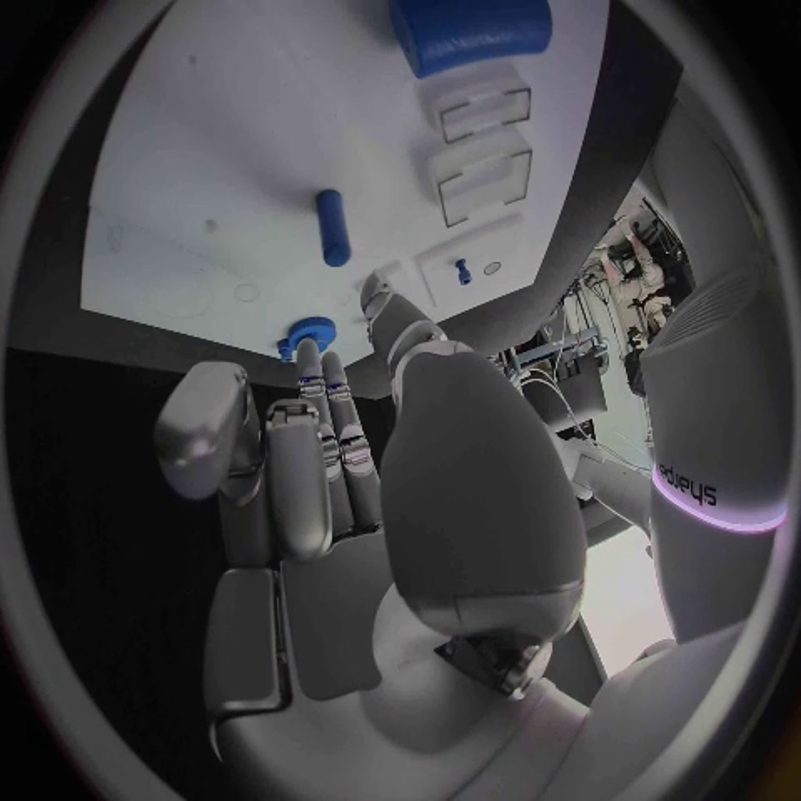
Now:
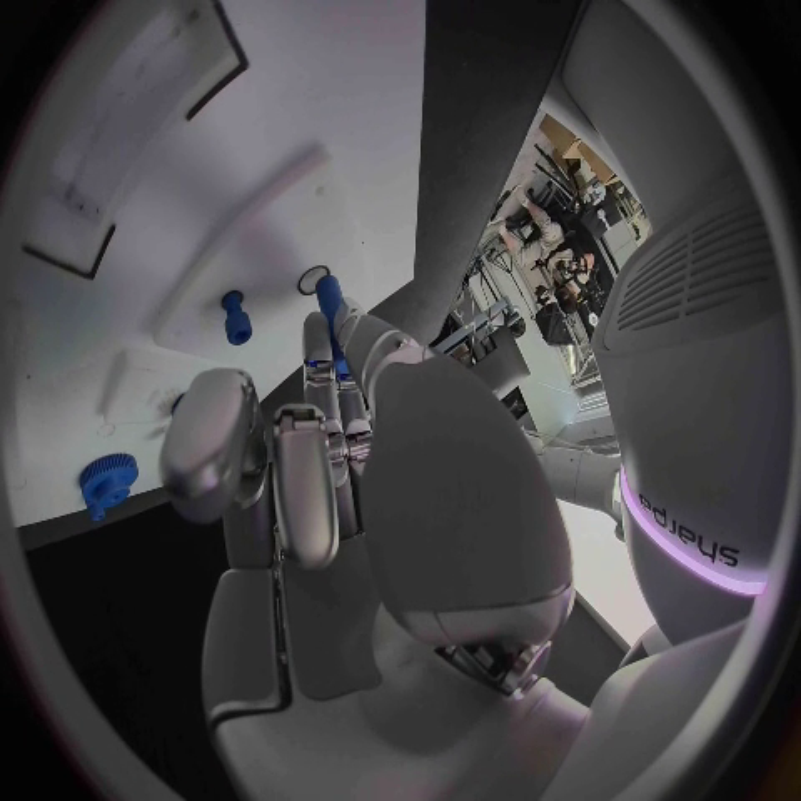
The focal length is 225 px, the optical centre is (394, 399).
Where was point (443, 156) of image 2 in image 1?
[565, 223]
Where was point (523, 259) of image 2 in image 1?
[620, 293]
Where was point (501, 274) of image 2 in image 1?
[597, 302]
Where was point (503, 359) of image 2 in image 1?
[583, 387]
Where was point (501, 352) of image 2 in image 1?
[583, 380]
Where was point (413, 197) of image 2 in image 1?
[546, 240]
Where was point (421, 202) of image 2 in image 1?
[549, 243]
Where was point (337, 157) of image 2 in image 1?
[524, 219]
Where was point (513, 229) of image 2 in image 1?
[614, 260]
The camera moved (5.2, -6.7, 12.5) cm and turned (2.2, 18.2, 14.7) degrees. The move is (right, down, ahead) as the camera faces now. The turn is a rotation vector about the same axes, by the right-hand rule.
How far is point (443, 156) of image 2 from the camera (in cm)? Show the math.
Same point in image 1: (565, 223)
Lens distortion: too large to triangulate
Depth by eye: about 10.6 cm
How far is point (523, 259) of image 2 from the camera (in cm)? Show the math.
Same point in image 1: (620, 293)
Lens distortion: too large to triangulate
Depth by eye: about 214.6 cm
